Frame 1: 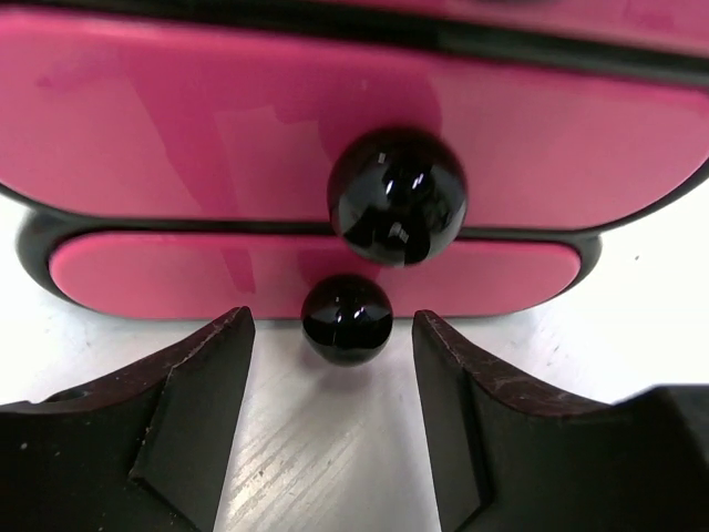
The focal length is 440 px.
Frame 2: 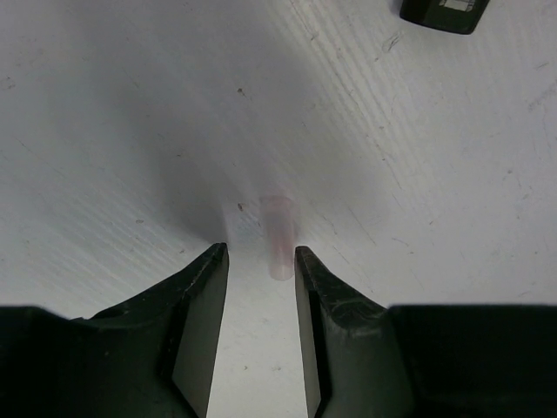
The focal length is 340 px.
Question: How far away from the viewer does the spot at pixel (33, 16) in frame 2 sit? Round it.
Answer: 10 centimetres

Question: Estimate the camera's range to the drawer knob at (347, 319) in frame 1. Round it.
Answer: 13 centimetres

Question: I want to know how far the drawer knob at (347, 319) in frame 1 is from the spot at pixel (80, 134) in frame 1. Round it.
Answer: 8 centimetres

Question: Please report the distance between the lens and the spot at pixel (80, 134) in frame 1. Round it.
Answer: 9 centimetres

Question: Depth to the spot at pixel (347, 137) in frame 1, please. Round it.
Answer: 9 centimetres

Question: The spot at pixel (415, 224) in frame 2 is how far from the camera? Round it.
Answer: 16 centimetres

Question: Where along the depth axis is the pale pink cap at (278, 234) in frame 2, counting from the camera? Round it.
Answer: 15 centimetres

